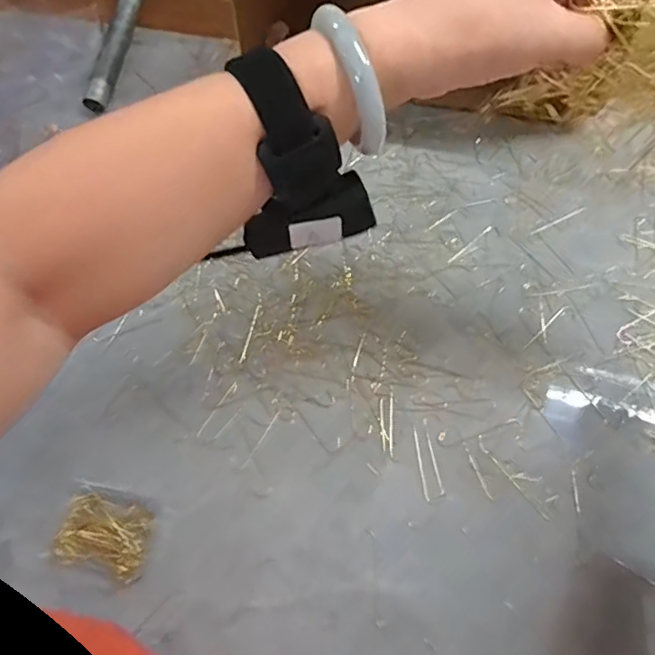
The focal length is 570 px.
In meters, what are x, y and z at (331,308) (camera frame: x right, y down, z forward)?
(0.003, -0.016, 0.485)

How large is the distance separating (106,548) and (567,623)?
0.322 metres

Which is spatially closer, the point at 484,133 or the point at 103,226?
the point at 103,226

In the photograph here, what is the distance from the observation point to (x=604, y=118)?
55.1cm

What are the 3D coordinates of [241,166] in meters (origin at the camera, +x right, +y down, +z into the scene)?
(-0.037, -0.069, 0.246)

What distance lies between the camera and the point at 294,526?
41.4cm

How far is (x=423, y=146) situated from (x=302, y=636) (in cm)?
43.6

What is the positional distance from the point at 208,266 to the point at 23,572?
279 millimetres

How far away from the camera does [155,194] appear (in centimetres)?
23.2

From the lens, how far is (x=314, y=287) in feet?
1.624

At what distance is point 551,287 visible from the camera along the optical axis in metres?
0.475

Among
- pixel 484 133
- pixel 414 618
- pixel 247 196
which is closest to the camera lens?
pixel 247 196

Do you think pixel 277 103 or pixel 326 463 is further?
pixel 326 463

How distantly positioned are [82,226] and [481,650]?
0.346m

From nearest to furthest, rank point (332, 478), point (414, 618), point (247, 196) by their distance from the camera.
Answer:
point (247, 196) < point (414, 618) < point (332, 478)

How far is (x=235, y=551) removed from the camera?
410 mm

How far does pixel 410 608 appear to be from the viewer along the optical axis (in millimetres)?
381

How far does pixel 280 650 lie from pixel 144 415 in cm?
20.0

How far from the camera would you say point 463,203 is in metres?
0.522

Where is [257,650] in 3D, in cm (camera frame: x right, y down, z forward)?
(-4.7, 21.6, 38.2)

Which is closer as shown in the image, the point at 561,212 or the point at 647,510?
the point at 647,510

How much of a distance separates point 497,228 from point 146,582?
1.311 feet

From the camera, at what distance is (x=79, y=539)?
0.416 m
